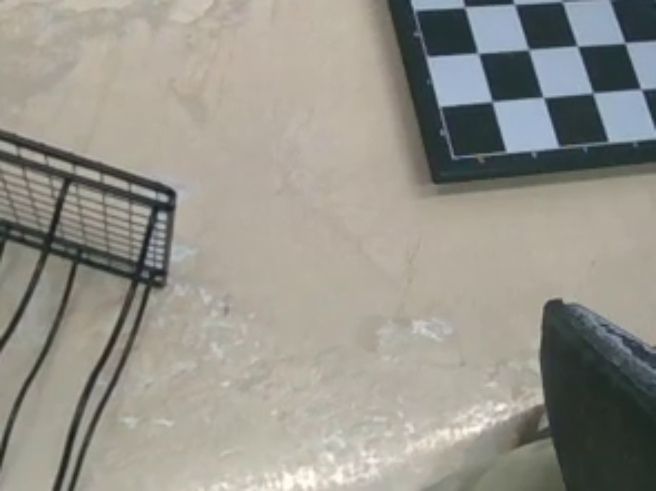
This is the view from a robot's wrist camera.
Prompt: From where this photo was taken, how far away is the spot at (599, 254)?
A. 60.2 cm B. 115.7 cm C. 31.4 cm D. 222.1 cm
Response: A

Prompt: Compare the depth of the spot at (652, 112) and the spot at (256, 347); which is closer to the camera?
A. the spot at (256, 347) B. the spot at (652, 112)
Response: A

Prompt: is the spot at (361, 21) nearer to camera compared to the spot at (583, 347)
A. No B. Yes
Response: A

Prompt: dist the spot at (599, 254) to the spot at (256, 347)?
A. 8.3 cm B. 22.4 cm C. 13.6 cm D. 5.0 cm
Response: B

